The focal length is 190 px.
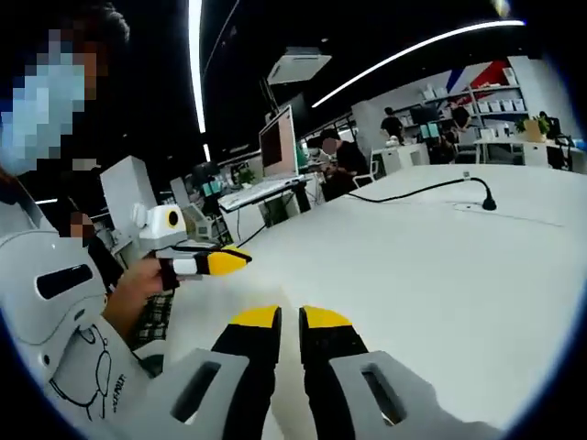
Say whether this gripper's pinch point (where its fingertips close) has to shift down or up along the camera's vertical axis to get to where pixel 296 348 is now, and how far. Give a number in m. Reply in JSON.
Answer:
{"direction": "down", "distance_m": 0.072}

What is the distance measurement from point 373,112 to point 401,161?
2.57 m

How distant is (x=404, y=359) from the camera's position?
0.11 m

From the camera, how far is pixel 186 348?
7.13 inches

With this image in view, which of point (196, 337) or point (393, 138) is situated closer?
point (196, 337)

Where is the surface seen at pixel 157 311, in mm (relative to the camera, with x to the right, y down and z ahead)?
(-547, 377, 591)

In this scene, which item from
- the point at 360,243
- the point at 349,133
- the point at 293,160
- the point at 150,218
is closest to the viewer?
the point at 150,218

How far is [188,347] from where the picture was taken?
183mm

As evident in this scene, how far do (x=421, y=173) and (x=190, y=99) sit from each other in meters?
3.81

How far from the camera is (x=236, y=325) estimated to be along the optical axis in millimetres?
77

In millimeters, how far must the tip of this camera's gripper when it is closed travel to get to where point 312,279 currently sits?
151

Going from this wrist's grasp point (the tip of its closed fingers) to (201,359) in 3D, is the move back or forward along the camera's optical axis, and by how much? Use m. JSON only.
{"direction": "back", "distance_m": 0.078}

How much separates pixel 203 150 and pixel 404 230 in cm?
564.3

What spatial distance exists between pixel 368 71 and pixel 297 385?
452.0cm

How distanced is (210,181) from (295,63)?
9.517ft

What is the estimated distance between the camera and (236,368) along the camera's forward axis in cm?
4.8

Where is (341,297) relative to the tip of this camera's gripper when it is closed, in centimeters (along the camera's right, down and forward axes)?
(5.1, 3.9, 8.9)

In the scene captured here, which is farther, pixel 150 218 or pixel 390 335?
pixel 150 218

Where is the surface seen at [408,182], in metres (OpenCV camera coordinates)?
(0.429, -0.133, 0.604)

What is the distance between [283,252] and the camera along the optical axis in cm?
39.7

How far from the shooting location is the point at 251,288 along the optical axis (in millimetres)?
297

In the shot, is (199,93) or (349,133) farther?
(349,133)

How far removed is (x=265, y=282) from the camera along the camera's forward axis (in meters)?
0.30

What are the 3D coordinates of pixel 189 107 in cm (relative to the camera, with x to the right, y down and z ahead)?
(-202.2, -223.7, 302.2)

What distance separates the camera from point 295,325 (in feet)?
0.63

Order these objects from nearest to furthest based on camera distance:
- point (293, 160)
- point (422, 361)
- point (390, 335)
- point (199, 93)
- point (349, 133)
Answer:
point (422, 361), point (390, 335), point (293, 160), point (199, 93), point (349, 133)

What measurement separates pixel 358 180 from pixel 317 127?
12.091ft
